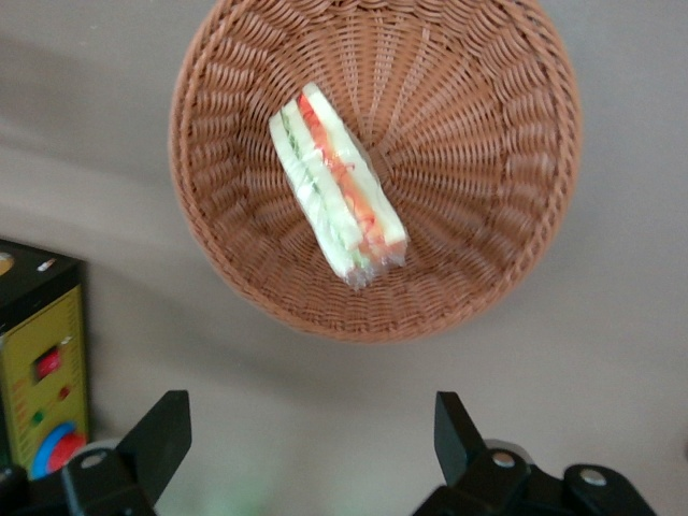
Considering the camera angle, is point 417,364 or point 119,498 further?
point 417,364

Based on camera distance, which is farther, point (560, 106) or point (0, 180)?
point (0, 180)

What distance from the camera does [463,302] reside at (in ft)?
1.119

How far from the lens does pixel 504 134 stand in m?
0.323

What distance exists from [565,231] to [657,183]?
0.246 feet

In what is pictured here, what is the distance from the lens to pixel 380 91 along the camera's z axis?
318 millimetres

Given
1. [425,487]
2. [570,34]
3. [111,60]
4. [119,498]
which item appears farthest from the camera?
[425,487]

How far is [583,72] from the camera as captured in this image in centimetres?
30.7

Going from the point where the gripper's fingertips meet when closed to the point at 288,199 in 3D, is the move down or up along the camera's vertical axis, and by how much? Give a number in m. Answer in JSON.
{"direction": "up", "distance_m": 0.107}

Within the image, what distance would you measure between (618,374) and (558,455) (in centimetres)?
12.0

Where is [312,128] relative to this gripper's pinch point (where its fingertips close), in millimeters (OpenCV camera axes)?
(-12, -146, 125)

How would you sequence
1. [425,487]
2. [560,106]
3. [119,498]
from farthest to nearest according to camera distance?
[425,487], [560,106], [119,498]

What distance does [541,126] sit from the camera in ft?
0.956

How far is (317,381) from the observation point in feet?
1.487

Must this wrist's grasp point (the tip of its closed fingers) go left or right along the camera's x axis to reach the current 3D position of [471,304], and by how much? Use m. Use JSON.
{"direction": "right", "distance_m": 0.113}

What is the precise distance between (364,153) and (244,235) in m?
0.128

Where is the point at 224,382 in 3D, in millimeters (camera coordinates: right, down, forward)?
(-138, 133, 469)

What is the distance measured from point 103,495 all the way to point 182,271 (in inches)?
13.73

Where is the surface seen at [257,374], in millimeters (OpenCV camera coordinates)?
(-99, 122, 459)

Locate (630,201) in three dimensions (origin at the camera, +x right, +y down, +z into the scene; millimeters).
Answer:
(233, -51, 340)

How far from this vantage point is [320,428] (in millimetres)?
481

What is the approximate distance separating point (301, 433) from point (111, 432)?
0.247 meters

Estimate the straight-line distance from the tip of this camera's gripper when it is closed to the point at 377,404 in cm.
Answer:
31.5

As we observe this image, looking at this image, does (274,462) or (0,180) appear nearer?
(0,180)

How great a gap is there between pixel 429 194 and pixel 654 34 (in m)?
0.188

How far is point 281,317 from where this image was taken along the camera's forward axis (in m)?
0.357

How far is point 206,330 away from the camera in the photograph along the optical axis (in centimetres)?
44.2
